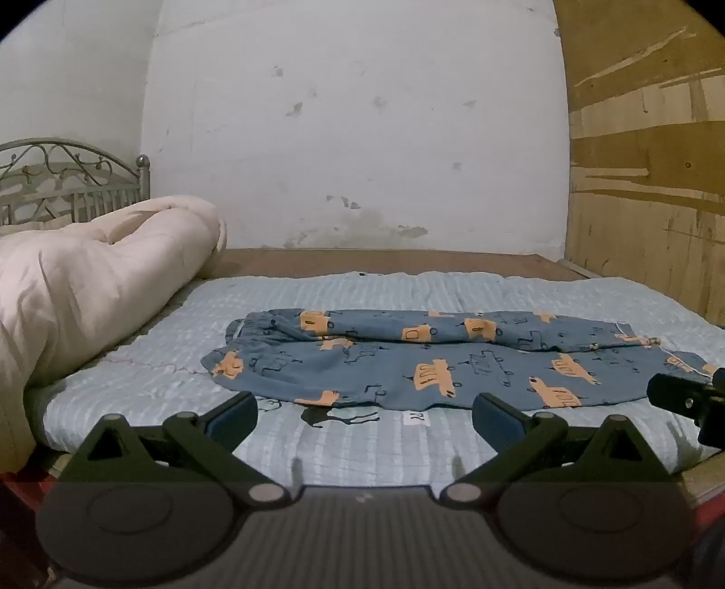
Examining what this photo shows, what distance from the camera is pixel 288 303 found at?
24.62 inches

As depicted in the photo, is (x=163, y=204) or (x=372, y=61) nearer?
(x=163, y=204)

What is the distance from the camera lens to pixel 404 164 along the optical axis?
4.764 ft

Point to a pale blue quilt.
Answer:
[362,453]

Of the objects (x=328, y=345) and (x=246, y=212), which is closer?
(x=328, y=345)

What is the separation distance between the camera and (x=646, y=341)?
383 millimetres

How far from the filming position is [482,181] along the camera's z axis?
1.449m

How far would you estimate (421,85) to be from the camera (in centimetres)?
131.6

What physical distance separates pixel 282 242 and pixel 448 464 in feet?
5.091

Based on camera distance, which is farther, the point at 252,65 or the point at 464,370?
the point at 252,65

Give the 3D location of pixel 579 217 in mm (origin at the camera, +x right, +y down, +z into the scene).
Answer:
(1006, -463, 1331)

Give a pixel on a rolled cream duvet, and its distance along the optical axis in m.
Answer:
(91, 281), 0.375 m

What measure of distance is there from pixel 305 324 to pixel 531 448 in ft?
1.289

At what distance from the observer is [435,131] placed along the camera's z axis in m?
1.390

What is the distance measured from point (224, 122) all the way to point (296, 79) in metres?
0.429

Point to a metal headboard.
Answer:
(68,181)

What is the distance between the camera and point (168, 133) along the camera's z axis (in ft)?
4.705

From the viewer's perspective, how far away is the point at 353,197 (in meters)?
1.520

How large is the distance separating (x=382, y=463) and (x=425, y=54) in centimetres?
173.3

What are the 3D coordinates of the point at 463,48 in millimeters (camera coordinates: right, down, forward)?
(468, -1310, 1225)
